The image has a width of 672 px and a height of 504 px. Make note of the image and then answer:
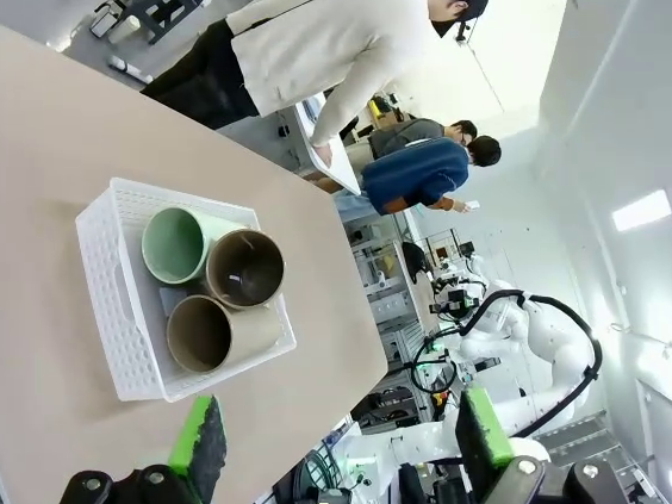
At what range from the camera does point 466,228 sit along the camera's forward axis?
477.6cm

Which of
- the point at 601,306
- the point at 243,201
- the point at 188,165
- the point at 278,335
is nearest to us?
the point at 278,335

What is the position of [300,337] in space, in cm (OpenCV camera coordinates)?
(-6.4, 15.7, 78.1)

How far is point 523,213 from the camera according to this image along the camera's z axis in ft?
15.193

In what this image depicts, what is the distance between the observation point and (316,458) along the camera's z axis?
3.072ft

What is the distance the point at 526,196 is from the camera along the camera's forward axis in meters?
4.618

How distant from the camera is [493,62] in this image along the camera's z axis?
3899mm

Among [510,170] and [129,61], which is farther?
[510,170]

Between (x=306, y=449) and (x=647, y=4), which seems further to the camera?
(x=647, y=4)

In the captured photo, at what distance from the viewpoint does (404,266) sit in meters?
2.581

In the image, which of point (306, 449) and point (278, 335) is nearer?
point (278, 335)

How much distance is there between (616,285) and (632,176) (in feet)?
4.337

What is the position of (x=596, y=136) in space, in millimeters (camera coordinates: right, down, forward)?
(2231, -1008, 3153)

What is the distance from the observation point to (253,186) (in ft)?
2.703

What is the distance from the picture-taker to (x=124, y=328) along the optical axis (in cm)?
37.3

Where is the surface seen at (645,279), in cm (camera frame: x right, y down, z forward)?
(262.9, 20.6, 300.9)

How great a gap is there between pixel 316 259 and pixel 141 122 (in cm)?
55.6

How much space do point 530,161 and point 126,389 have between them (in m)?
5.016

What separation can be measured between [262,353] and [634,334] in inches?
164.38

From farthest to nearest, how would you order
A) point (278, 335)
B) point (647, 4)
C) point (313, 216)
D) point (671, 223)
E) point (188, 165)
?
point (671, 223)
point (647, 4)
point (313, 216)
point (188, 165)
point (278, 335)

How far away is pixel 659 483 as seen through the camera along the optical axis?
311.2 centimetres

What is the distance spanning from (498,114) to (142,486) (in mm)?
5057

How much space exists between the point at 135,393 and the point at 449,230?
4641mm
